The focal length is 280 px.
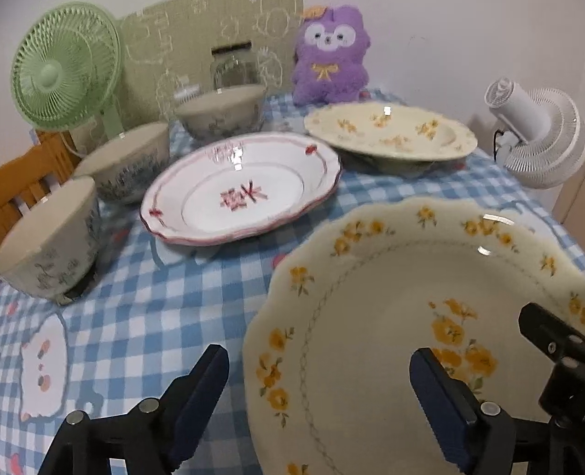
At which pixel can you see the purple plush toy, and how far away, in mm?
[332,59], 415 mm

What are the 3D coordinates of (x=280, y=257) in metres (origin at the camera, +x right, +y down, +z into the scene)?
(-0.008, 0.014, 0.198)

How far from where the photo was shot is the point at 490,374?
0.355 ft

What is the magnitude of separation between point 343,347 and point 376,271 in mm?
52

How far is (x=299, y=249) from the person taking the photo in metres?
0.15

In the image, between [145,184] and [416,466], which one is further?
[145,184]

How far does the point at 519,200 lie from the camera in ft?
0.74

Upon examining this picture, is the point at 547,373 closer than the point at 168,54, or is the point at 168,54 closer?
the point at 547,373

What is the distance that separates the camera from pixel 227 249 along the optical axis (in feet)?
0.69

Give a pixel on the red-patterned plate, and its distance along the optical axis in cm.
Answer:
(243,194), 25.9 cm

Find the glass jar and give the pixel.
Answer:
(234, 68)

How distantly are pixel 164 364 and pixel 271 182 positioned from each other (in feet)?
0.60

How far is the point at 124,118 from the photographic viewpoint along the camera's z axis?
1.658 feet

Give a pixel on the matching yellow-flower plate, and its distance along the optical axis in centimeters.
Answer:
(390, 134), 33.9 centimeters

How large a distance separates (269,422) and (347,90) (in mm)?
494

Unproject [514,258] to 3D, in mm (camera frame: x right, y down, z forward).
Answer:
(147, 9, 147)

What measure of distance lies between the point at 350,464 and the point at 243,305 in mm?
112

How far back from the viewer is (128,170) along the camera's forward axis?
9.37 inches

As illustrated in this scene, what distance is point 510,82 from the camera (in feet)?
1.32

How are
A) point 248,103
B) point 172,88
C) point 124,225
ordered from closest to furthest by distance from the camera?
point 124,225 → point 248,103 → point 172,88

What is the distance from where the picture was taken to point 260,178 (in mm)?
276
